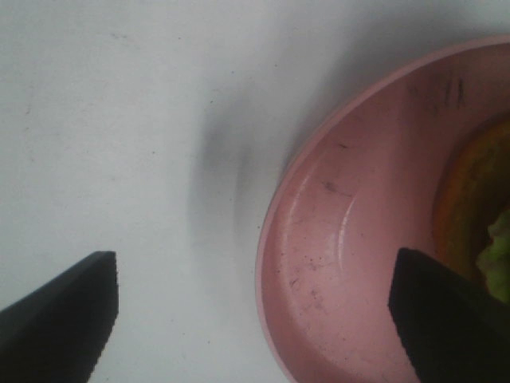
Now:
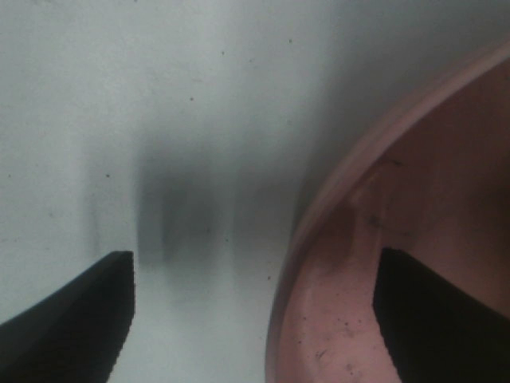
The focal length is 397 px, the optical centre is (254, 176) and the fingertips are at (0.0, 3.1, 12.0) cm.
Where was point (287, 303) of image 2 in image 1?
[269, 239]
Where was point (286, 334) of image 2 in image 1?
[268, 263]
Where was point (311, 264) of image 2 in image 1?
[286, 215]
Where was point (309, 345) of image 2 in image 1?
[285, 274]
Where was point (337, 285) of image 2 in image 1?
[304, 231]
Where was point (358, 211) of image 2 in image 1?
[318, 178]
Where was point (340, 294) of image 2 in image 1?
[307, 237]
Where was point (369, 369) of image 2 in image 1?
[327, 295]
